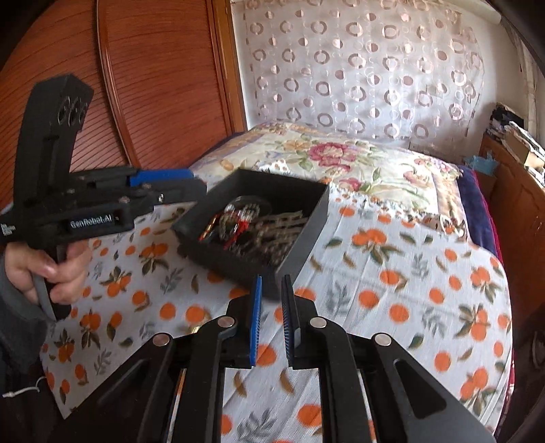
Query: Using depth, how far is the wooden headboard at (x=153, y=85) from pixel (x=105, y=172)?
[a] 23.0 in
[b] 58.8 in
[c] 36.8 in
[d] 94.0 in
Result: c
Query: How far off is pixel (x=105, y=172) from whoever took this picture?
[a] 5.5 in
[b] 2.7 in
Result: a
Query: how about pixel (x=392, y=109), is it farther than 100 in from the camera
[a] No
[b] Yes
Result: a
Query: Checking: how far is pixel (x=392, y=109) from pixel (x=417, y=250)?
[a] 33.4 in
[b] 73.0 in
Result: b
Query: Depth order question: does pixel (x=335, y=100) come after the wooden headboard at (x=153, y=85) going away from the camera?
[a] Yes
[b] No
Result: a
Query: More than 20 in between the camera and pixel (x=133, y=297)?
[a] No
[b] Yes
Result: a
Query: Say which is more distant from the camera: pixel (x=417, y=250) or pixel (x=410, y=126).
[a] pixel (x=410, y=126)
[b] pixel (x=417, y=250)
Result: a
